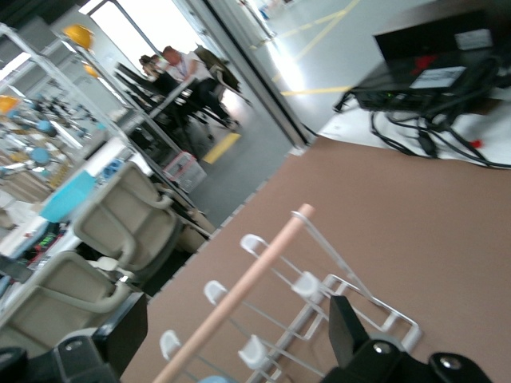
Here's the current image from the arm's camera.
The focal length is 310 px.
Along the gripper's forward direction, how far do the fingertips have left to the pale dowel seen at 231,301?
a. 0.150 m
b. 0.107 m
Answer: b
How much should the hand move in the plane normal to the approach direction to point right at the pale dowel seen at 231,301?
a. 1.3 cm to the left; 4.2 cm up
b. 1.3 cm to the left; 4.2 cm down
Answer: b
